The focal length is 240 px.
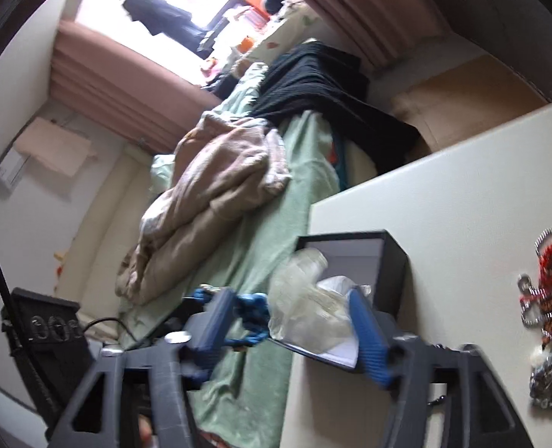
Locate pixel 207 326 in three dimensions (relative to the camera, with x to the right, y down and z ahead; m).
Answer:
(-0.027, 0.040, 0.084)

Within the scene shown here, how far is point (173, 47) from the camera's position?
1.58 m

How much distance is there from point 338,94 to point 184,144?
0.51 metres

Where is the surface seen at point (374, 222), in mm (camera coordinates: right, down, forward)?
(112, -3, 252)

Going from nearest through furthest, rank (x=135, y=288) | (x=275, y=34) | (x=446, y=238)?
1. (x=446, y=238)
2. (x=135, y=288)
3. (x=275, y=34)

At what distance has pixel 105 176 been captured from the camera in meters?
1.83

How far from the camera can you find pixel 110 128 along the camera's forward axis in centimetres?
176.7

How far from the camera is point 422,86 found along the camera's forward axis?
2.793ft

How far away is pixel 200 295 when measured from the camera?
145 mm

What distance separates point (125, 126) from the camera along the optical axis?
178.2 cm

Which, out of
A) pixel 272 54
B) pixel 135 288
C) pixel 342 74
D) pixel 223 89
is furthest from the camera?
pixel 223 89

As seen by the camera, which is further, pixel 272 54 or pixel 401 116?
pixel 272 54

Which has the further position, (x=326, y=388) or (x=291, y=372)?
(x=291, y=372)

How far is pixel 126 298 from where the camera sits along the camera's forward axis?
4.119ft

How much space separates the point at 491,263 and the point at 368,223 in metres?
0.15

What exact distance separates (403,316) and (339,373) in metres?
0.09

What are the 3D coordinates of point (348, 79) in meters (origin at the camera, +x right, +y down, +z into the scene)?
(0.306, -0.636, 0.853)

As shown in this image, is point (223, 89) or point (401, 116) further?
point (223, 89)

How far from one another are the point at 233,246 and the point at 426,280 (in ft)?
1.26

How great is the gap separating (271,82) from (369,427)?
1161 millimetres

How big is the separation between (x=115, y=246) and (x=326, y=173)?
207.3cm

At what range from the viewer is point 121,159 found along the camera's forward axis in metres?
1.96

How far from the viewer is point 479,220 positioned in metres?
0.15
